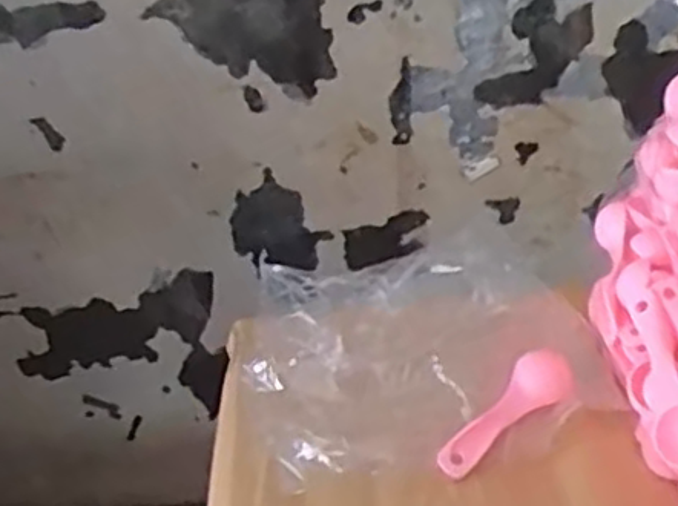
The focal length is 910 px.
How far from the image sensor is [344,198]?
1.22 m

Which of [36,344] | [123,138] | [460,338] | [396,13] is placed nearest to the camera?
[460,338]

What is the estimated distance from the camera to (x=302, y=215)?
123.7 centimetres

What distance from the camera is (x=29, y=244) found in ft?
4.31

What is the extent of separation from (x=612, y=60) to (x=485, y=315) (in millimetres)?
609

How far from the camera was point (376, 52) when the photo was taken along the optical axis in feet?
3.62

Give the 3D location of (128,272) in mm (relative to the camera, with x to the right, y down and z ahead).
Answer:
(-309, 28, 1326)

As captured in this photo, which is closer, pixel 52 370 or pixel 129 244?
pixel 129 244

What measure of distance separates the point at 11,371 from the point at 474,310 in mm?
1065

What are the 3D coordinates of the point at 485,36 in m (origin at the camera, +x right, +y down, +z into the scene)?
(0.174, -0.258, 1.080)

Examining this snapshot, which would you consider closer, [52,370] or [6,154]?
[6,154]

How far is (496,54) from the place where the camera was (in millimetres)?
1095

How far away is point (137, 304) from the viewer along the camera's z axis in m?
1.36

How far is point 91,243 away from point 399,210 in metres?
0.45

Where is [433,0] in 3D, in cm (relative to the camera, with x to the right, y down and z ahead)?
(11.0, -29.5, 105.9)

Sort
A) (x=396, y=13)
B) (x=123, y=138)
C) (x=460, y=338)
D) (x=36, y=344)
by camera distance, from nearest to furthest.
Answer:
(x=460, y=338) → (x=396, y=13) → (x=123, y=138) → (x=36, y=344)

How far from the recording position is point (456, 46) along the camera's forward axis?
1087 mm

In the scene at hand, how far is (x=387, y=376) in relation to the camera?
55.8 centimetres

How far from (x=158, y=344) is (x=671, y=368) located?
1.01 metres

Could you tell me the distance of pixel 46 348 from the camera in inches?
56.43

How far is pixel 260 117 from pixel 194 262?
0.26 m

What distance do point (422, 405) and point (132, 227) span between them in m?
0.81

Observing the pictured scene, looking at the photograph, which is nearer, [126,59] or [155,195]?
[126,59]
